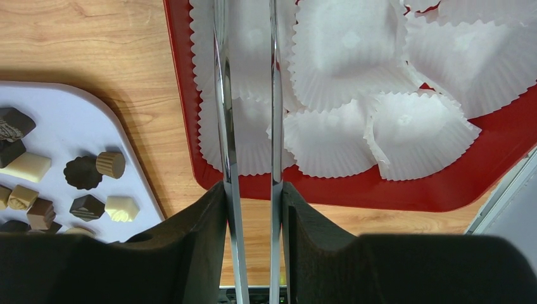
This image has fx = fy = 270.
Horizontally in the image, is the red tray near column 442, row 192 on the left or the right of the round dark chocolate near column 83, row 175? right
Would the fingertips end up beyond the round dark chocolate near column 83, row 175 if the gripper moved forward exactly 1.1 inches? no
